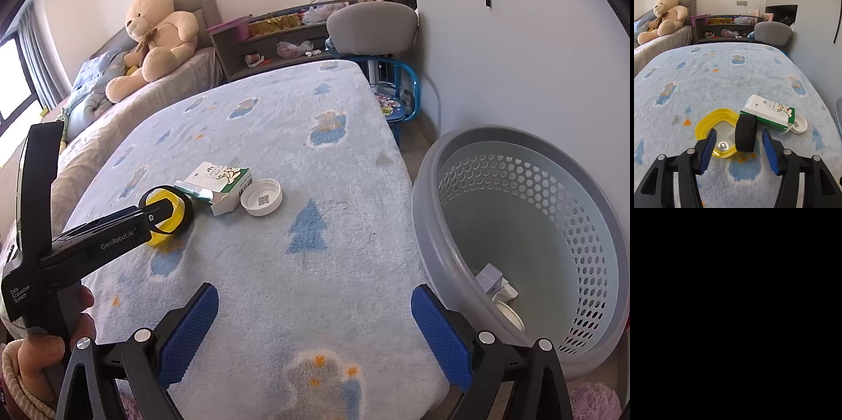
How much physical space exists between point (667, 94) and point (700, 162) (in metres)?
0.21

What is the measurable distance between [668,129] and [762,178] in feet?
0.57

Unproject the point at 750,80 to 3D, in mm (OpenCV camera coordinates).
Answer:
(30, -58, 251)

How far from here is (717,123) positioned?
166mm

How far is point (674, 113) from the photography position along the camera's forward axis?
0.577ft

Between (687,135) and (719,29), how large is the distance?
4.967ft

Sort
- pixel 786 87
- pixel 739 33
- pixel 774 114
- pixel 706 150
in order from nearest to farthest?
pixel 706 150 → pixel 774 114 → pixel 786 87 → pixel 739 33

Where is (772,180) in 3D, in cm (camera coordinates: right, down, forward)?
(4.8, 10.5, 10.9)

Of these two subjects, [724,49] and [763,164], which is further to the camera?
[724,49]

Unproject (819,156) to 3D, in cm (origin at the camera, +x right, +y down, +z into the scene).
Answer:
(14.8, 9.2, 12.6)

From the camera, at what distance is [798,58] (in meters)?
0.72

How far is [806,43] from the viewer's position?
569 mm

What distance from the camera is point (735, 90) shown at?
224 millimetres

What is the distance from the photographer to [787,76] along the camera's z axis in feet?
0.92

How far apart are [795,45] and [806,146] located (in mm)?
914

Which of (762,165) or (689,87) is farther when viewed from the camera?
(689,87)

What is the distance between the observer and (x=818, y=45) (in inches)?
17.99

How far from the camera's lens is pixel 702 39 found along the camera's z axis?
3.450 feet

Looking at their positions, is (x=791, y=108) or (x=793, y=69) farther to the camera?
(x=793, y=69)

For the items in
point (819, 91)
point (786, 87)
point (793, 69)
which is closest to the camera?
point (786, 87)

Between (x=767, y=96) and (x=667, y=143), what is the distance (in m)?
0.21

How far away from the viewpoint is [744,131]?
10.3cm

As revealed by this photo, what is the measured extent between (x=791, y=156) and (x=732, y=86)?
194mm
